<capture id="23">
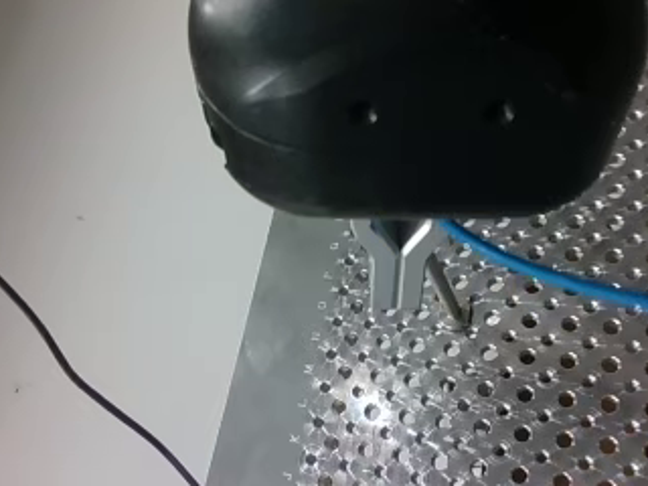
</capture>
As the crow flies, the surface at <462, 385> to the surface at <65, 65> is 1714 mm.
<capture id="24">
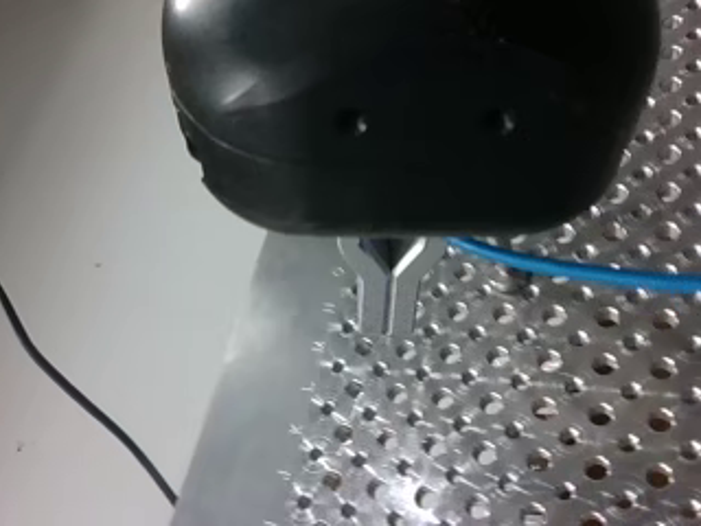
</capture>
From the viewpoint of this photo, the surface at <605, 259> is 278 mm away.
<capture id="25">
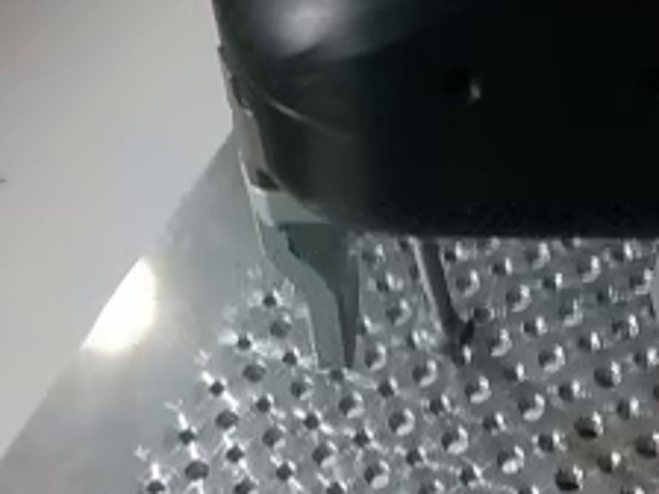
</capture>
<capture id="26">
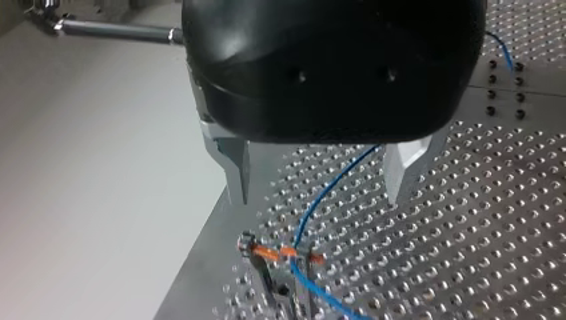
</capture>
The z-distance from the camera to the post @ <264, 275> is 202 mm.
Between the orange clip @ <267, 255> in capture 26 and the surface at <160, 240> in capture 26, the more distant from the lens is the surface at <160, 240> in capture 26.
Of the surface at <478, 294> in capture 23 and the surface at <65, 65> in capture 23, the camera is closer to the surface at <478, 294> in capture 23.
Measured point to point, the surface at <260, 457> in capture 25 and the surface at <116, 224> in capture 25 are 1135 mm apart.
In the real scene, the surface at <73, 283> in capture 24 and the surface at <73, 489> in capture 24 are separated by 484 mm, point to point.
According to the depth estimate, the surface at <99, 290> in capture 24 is 1414 mm from the camera.
